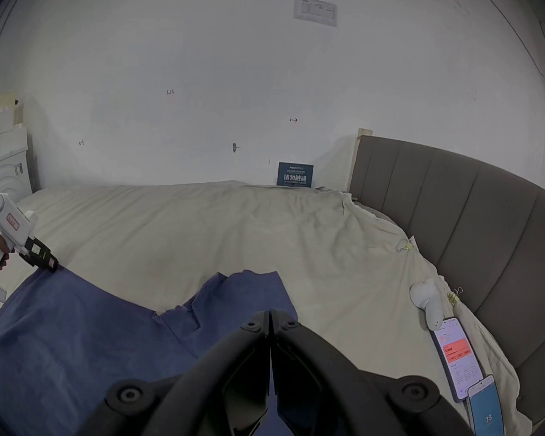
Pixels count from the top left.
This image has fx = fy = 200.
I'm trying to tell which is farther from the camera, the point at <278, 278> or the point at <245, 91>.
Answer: the point at <245, 91>
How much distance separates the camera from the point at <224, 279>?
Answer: ~0.341 m
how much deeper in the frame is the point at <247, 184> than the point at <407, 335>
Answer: ~0.700 m
